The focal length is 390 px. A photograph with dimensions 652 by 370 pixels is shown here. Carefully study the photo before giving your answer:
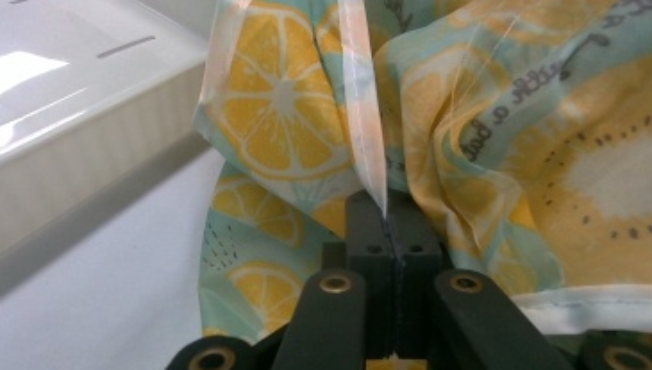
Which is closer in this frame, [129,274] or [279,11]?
[279,11]

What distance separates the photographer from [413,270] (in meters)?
0.08

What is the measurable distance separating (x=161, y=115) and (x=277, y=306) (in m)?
0.09

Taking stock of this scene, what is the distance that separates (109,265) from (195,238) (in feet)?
0.10

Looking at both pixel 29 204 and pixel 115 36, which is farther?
pixel 115 36

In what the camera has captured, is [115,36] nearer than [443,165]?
No

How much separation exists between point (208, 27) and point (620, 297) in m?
0.22

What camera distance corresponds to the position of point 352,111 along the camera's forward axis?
0.310 feet

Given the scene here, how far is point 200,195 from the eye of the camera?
0.16 m

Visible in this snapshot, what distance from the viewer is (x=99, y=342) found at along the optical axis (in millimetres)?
120

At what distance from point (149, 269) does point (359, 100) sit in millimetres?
97

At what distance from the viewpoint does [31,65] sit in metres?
0.19

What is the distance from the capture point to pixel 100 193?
0.15 m

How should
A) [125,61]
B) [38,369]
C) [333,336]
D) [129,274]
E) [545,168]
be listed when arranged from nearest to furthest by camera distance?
1. [333,336]
2. [545,168]
3. [38,369]
4. [129,274]
5. [125,61]

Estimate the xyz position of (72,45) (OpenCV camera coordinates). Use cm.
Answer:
(-13.0, -7.1, 20.5)

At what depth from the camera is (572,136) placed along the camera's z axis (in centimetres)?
8.3

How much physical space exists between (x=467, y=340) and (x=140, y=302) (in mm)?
112

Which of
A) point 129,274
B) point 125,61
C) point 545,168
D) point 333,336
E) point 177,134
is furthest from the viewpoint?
point 125,61

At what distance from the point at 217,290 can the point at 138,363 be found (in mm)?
31

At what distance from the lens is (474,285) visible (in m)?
0.07

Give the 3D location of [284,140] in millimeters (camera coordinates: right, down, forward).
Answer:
(-12, -13, 118)

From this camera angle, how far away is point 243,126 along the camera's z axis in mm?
111

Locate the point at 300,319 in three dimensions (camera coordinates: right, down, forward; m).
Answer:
(-0.004, 0.022, 0.062)
